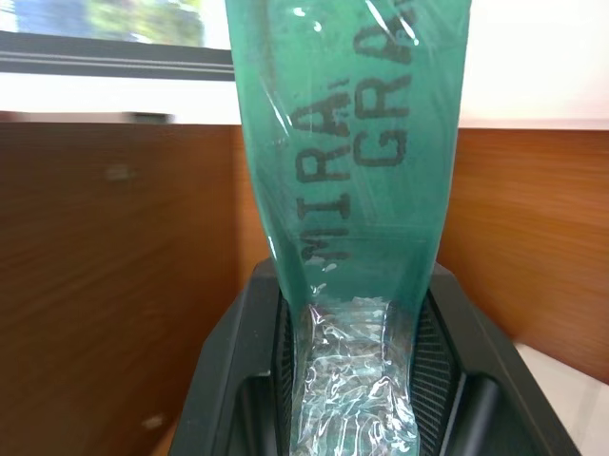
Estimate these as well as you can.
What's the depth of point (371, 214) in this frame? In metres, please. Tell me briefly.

The distance from the camera to point (371, 214) is 0.067 m.

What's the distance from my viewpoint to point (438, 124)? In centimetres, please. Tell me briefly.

From the lens, point (438, 124) is about 6.2 cm away.

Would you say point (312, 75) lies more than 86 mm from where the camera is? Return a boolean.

False

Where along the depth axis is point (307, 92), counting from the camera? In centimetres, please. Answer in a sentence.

From where the picture was taken, point (307, 92) is about 6.2 cm away.

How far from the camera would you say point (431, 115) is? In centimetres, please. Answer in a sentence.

From where the picture was taken, point (431, 115) is about 6.2 cm away.

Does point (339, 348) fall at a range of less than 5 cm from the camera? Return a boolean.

False

